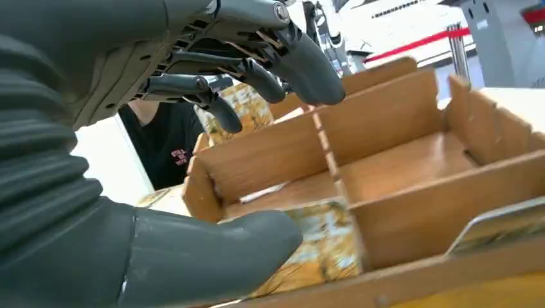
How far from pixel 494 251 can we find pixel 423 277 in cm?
2.8

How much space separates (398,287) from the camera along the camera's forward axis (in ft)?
0.37

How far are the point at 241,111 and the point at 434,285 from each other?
0.17 meters

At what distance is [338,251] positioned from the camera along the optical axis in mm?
114

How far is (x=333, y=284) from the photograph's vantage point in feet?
0.38

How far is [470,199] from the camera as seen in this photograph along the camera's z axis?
0.462 feet

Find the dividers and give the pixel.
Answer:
(385,115)

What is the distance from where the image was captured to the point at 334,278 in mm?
117

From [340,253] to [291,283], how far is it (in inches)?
1.00

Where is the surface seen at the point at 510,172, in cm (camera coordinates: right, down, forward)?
(11.8, 0.8, 13.6)

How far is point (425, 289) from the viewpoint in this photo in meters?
0.11

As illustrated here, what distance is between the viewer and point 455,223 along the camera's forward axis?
0.474ft

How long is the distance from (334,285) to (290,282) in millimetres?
19

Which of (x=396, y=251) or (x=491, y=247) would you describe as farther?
(x=396, y=251)

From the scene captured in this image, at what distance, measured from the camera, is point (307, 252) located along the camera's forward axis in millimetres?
115

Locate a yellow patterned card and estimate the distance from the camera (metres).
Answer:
(322, 246), 0.114 metres

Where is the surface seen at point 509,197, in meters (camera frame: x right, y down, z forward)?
(0.121, 0.021, 0.140)
